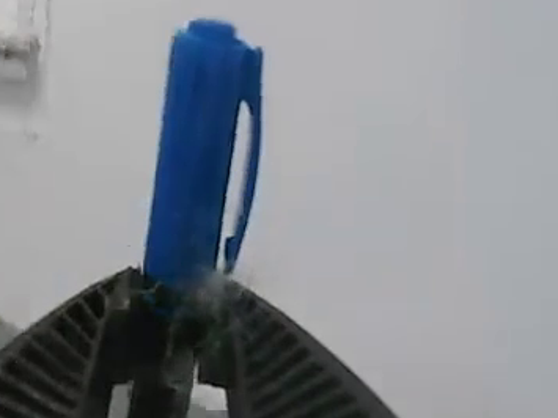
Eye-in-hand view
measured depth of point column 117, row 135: 55.1 centimetres
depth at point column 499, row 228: 40.9 centimetres
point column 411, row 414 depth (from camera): 44.5 centimetres
